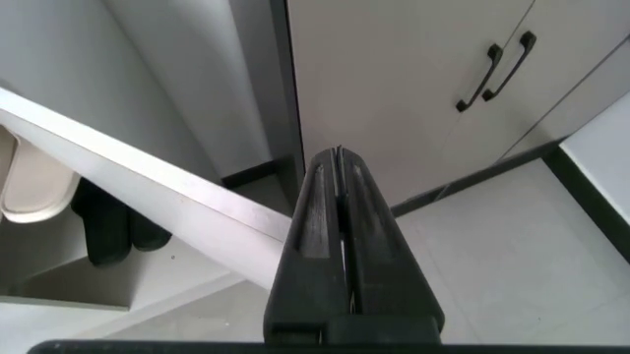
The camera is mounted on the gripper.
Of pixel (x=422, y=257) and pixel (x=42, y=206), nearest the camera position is pixel (x=42, y=206).
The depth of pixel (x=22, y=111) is 0.182 m.
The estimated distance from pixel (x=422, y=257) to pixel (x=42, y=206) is 1.005 m.
